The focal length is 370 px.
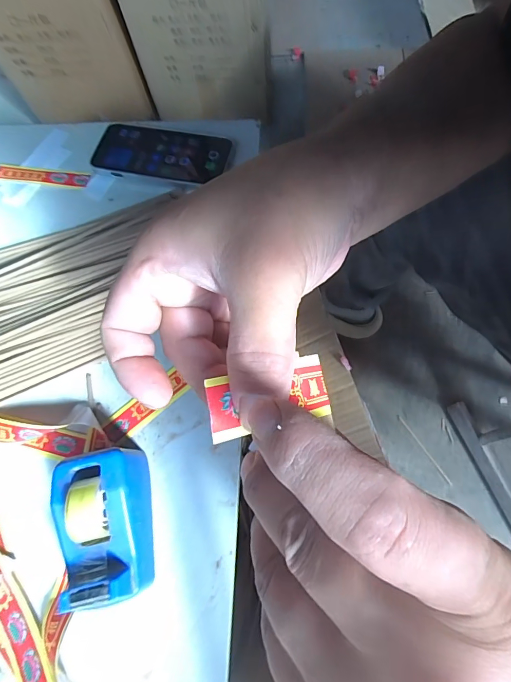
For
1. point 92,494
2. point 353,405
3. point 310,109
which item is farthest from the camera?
point 310,109

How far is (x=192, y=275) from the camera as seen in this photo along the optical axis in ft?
0.507

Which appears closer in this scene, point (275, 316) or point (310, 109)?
point (275, 316)

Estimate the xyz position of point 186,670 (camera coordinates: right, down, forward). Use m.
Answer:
(-0.047, 0.229, 0.276)

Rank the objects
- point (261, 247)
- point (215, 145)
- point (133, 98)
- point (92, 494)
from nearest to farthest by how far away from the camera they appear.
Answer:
1. point (261, 247)
2. point (92, 494)
3. point (215, 145)
4. point (133, 98)

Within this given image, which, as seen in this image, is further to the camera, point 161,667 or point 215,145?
point 215,145

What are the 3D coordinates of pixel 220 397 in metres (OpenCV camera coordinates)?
(-0.014, 0.022, 0.153)

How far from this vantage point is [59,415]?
35.0 centimetres

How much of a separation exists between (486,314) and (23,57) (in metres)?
1.131

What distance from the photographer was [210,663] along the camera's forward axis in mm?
277

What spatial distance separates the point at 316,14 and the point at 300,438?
1.508 m

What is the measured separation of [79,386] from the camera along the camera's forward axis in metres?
0.354

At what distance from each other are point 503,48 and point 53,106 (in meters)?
1.147

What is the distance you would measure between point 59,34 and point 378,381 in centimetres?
103.2

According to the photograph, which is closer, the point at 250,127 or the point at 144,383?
the point at 144,383

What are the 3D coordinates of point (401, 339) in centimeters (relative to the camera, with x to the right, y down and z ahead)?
(30.9, -0.5, 77.5)

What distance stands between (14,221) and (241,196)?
40.9 centimetres

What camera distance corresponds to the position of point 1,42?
0.843 metres

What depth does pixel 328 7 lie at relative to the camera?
3.771 ft

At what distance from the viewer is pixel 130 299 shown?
0.542ft

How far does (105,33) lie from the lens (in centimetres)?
81.8

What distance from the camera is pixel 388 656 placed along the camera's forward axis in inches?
3.97

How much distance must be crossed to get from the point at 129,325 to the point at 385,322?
700 mm
